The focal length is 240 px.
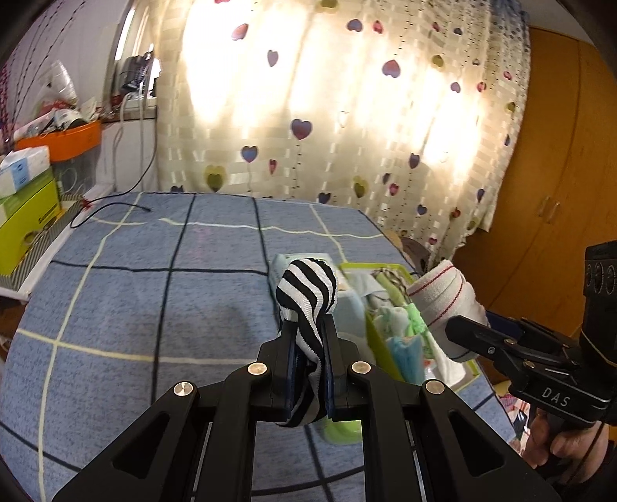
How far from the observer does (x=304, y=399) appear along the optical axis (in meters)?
0.090

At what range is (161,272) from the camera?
1.092ft

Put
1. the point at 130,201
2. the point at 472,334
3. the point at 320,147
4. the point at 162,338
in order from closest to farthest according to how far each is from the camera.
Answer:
1. the point at 472,334
2. the point at 162,338
3. the point at 130,201
4. the point at 320,147

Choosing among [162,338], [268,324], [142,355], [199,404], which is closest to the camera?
[199,404]

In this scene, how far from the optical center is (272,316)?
33.0 centimetres

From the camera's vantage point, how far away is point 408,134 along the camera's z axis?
741 millimetres

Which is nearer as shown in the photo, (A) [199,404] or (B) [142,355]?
(A) [199,404]

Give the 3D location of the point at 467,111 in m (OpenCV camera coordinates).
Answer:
(0.618, -0.548, 0.664)

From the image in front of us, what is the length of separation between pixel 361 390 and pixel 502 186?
1.186m

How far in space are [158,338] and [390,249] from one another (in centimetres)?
52.8

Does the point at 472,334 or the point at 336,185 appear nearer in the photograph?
the point at 472,334

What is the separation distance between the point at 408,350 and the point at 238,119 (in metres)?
0.624

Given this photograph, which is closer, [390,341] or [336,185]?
[390,341]

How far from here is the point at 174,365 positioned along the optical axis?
8.80 inches

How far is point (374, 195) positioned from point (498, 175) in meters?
0.627

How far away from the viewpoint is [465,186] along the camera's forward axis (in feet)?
2.781

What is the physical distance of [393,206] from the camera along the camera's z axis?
3.037ft

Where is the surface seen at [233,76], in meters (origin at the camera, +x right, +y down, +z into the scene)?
(-0.187, -0.446, 0.473)

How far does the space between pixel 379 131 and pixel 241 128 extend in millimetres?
424

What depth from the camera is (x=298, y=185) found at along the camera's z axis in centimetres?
76.5

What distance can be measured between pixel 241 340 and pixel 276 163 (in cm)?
55.4

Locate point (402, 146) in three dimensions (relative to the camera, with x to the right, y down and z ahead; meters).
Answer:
(0.338, -0.380, 0.765)

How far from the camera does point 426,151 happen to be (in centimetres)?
82.1
